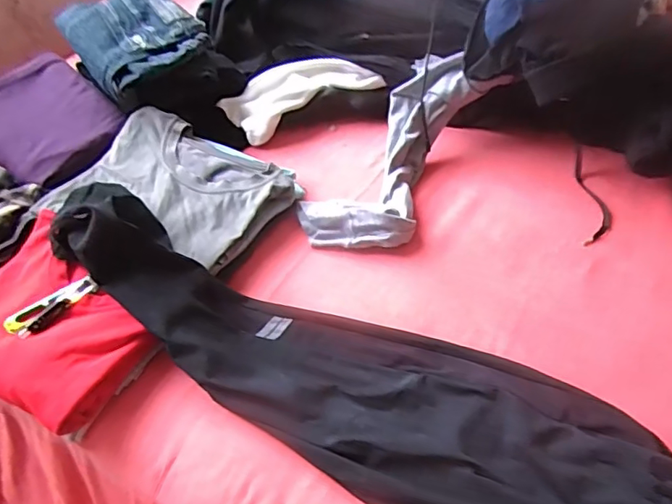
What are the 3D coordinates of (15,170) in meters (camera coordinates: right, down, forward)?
(-0.443, -0.106, 0.781)

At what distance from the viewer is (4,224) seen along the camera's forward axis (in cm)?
70.0

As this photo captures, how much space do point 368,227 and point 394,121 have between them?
221 mm

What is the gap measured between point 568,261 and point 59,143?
2.446 ft

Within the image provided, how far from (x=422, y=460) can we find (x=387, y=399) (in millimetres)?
88

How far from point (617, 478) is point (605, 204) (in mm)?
477

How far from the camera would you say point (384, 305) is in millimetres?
690

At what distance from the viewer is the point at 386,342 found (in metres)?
0.641

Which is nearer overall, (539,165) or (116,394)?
(116,394)

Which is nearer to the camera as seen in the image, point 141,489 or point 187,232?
point 141,489

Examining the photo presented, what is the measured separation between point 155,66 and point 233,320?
0.414 metres

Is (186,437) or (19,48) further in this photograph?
(19,48)

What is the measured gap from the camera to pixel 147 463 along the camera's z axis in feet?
1.821

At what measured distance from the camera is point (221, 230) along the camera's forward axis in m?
0.718

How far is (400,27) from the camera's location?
929 mm

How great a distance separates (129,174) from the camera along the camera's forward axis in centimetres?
77.8

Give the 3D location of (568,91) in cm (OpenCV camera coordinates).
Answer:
(34.3, -23.0, 79.2)

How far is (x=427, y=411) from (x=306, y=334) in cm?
18.1

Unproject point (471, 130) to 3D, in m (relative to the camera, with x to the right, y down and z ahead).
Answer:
(0.236, -0.202, 0.930)

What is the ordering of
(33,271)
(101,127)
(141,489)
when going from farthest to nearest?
(101,127)
(33,271)
(141,489)

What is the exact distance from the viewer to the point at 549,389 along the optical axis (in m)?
0.585

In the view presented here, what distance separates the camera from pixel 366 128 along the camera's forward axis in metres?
0.955

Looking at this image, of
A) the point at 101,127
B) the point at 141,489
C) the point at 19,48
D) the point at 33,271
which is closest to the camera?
the point at 141,489
